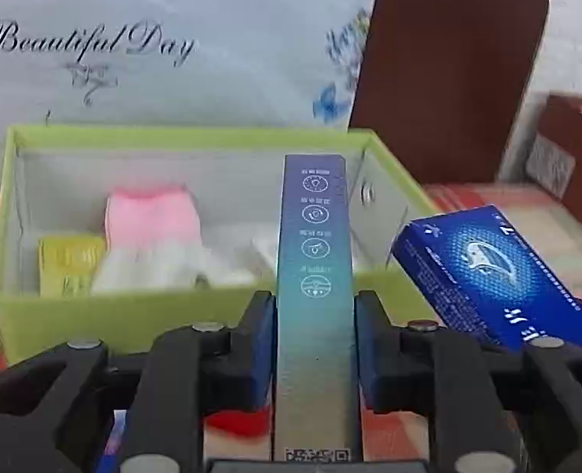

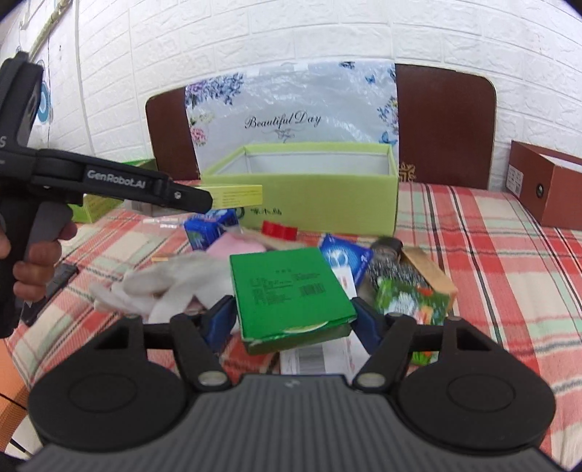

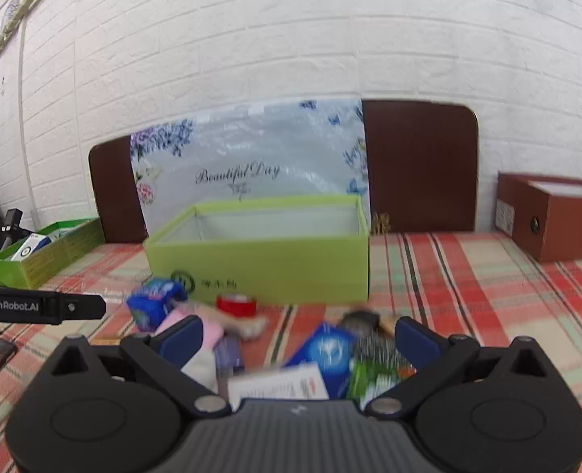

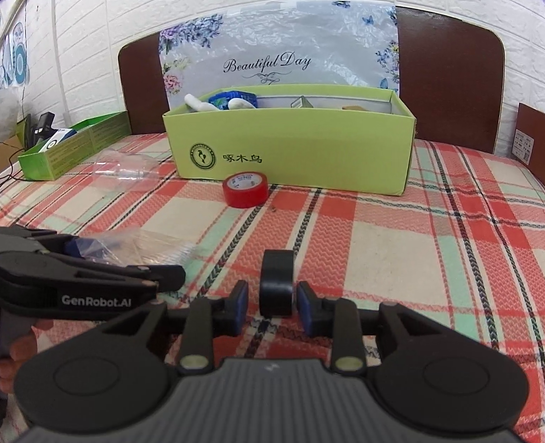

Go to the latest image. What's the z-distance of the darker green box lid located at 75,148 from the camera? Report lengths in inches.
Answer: 17.8 in
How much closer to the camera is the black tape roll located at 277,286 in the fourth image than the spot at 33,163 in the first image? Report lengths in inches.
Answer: 9.2 in
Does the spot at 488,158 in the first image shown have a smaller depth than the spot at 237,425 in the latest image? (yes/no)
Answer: No
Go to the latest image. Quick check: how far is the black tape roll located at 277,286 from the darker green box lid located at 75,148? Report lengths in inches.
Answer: 22.9 in
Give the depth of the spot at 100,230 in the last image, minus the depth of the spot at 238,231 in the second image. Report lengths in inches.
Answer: -2.7 in
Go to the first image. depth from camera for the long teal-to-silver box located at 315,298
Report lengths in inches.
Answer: 5.6 in
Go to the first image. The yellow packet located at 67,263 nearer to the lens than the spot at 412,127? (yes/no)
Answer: Yes
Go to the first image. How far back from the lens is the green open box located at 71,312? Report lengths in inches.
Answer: 10.0 in
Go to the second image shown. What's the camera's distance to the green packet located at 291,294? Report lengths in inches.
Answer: 4.9 in
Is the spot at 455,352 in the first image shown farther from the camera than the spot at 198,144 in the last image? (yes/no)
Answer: No
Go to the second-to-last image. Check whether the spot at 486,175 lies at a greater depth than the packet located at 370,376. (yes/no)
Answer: Yes
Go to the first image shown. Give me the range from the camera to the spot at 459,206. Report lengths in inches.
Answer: 21.6 in
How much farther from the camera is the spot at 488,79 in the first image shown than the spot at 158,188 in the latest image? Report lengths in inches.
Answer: 8.9 in
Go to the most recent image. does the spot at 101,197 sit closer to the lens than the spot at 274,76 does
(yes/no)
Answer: Yes
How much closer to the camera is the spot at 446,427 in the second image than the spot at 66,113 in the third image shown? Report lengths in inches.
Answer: 21.9 in
